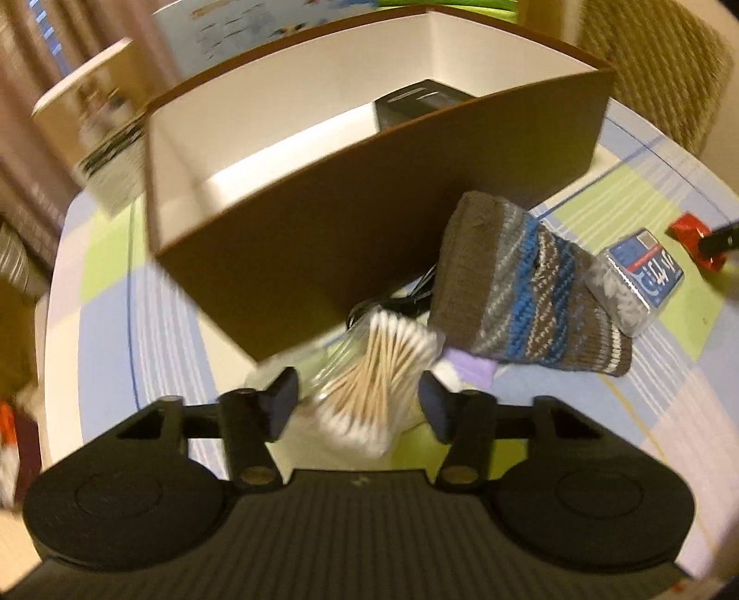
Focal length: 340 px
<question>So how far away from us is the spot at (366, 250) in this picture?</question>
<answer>Looks like 0.182 meters.</answer>
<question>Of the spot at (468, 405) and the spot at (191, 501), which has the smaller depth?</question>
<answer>The spot at (191, 501) is the nearer one.</answer>
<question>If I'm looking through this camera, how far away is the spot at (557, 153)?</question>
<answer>The depth is 0.211 meters.</answer>
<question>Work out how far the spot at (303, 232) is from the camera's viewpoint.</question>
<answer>0.150 meters from the camera.</answer>
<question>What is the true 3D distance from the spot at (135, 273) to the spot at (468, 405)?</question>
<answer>The distance is about 0.320 meters.</answer>
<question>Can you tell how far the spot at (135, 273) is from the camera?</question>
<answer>It's about 0.284 meters away.</answer>
